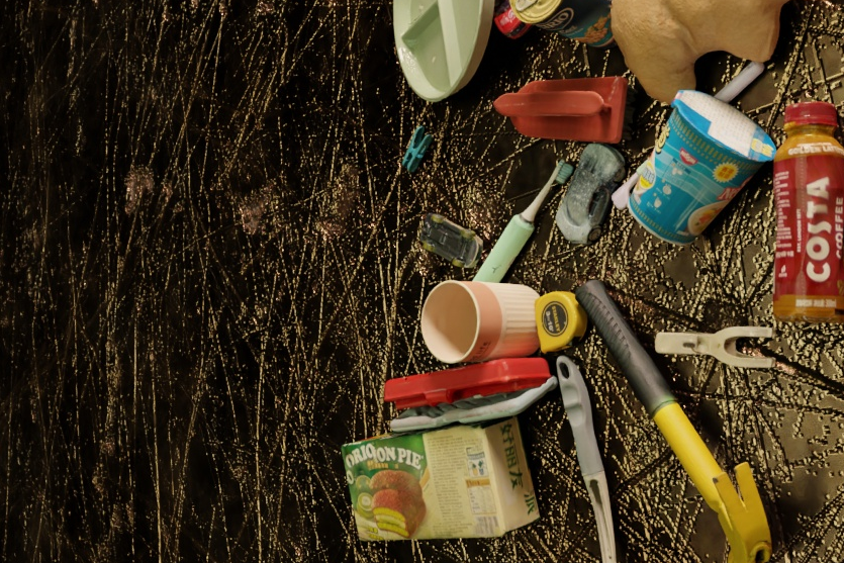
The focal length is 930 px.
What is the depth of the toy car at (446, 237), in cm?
104.6
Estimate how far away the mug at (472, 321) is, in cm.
96.3
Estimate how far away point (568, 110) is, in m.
0.892
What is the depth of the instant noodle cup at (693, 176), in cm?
80.7
